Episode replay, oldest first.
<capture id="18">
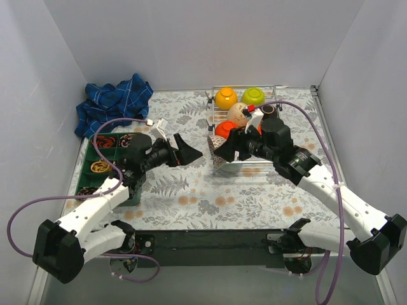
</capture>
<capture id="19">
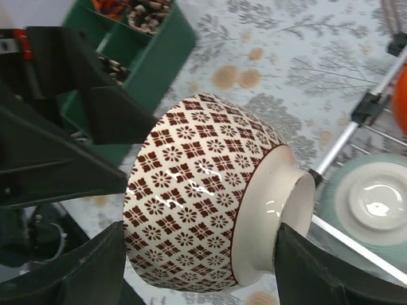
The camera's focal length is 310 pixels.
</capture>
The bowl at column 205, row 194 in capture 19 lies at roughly 0.13 meters from the camera.
